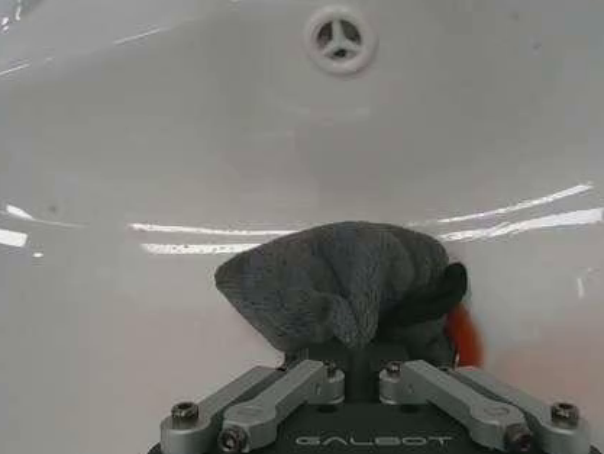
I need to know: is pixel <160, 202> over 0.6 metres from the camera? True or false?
false
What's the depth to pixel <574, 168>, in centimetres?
22.0 centimetres
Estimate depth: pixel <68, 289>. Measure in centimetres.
29.6 centimetres
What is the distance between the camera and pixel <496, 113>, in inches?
8.6 inches
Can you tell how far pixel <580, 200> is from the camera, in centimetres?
22.5 centimetres
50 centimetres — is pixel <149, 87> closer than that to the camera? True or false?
true
